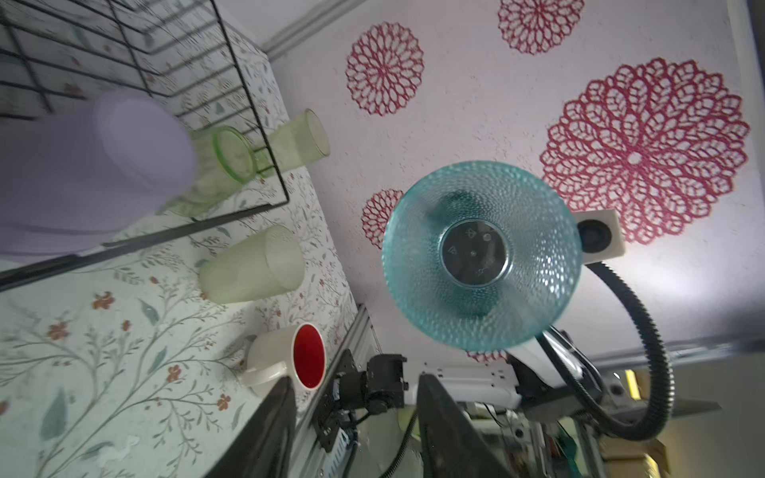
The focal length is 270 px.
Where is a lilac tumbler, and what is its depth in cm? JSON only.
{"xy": [94, 165], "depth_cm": 14.4}
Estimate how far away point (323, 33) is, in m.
0.723
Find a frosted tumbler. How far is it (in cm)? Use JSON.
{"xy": [259, 269], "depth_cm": 29.7}
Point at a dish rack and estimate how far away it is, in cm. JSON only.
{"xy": [78, 48], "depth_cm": 28.6}
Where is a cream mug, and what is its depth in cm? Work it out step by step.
Location: (288, 351)
Opposite edges: (244, 371), (324, 353)
Span in pixels = sqrt((324 - 244)^2 + (371 - 353)^2) = 82 px
Real span: about 11.3 cm
Distance from the camera = focal length * real span / span in pixels = 270 * 11.3 / 82 = 37.2 cm
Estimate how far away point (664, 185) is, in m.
0.597
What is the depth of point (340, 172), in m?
0.794
